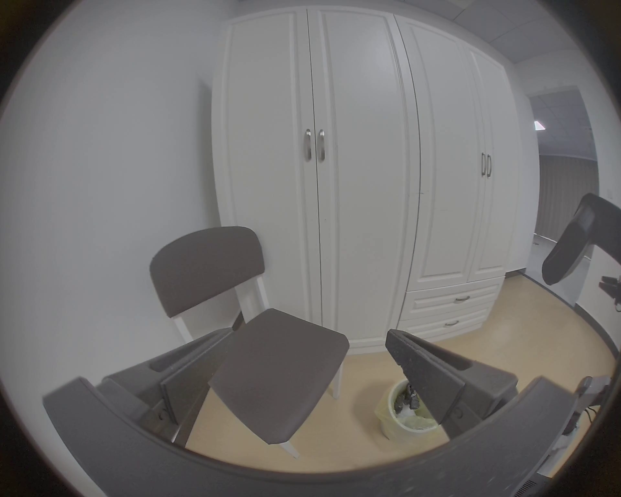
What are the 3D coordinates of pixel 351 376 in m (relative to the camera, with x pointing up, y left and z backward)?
(-0.675, -0.220, -0.741)

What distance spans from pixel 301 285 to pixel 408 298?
515 millimetres

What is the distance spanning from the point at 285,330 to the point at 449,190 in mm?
852

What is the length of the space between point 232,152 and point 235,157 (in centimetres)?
2.4

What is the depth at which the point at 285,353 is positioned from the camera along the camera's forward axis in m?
0.46

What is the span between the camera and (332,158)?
1.764 ft

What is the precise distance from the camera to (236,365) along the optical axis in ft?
1.34

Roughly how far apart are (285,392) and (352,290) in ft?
1.58

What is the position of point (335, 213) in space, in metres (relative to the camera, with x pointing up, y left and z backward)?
(0.131, -0.092, -0.603)

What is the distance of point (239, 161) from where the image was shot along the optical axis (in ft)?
1.79

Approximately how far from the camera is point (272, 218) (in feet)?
2.02

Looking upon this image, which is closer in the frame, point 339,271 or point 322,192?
point 322,192

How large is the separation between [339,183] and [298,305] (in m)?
0.54

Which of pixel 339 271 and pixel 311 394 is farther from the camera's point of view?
pixel 339 271

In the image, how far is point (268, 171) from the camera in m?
0.56

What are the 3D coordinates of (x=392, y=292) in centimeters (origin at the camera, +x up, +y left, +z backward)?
(-19.8, -37.5, -70.8)

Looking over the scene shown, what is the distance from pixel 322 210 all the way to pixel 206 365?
58.1 centimetres

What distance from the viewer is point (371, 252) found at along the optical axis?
0.65 meters

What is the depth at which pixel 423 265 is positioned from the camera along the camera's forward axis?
25.97 inches

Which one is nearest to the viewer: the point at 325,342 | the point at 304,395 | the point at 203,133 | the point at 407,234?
the point at 304,395

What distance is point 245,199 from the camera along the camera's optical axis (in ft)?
1.95

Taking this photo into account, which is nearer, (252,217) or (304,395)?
(304,395)

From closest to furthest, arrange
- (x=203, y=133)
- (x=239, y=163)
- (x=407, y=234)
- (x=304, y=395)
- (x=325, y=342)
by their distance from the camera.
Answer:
(x=304, y=395)
(x=325, y=342)
(x=239, y=163)
(x=407, y=234)
(x=203, y=133)
